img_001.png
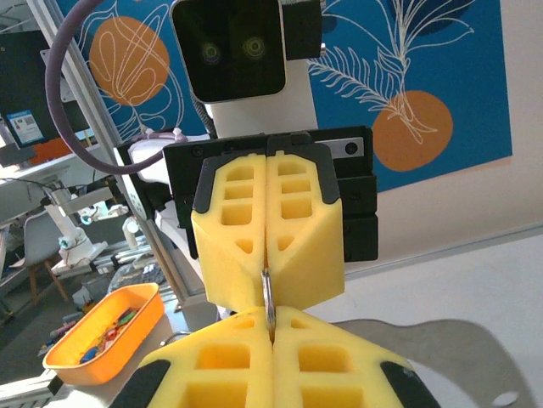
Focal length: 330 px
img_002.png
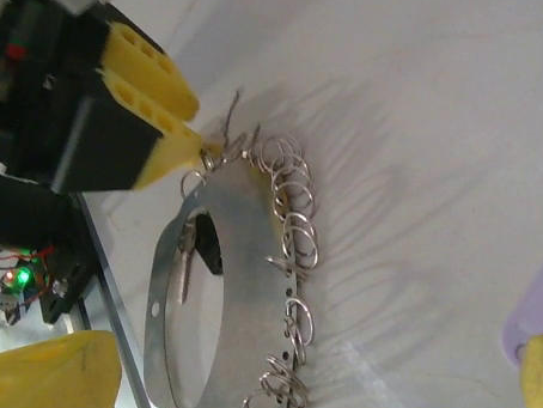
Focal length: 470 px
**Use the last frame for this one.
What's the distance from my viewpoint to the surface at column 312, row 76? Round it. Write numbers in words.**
twenty-seven centimetres

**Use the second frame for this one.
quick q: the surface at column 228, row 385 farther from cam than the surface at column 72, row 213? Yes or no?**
no

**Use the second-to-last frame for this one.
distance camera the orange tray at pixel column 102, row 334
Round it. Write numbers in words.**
seventy-six centimetres

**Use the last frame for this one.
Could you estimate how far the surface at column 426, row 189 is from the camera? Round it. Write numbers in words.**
twenty centimetres

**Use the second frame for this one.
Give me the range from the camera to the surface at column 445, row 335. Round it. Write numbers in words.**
seventeen centimetres

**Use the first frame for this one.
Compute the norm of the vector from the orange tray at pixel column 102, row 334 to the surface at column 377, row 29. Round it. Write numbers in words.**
eighty-six centimetres

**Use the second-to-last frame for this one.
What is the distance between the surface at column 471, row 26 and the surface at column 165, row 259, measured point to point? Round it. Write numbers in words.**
seventy-eight centimetres

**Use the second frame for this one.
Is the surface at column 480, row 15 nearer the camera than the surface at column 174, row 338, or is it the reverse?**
the surface at column 480, row 15

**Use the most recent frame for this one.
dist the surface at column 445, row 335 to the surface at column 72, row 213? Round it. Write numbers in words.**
thirty-five centimetres

